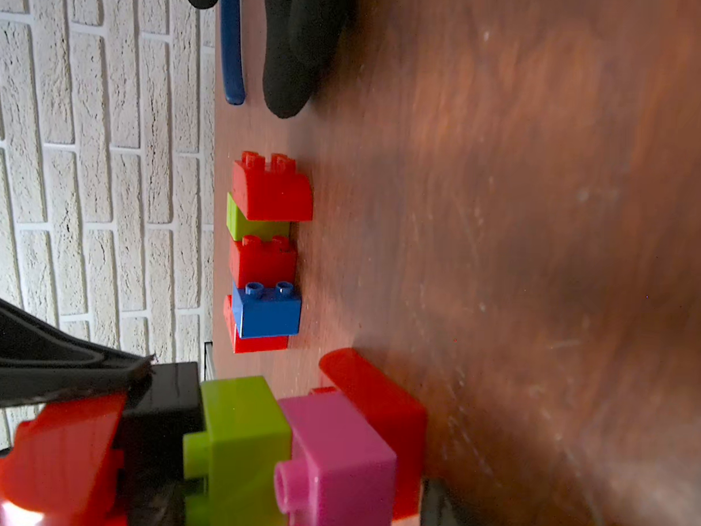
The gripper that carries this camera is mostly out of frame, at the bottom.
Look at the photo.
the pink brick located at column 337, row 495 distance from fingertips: 1.9 cm.
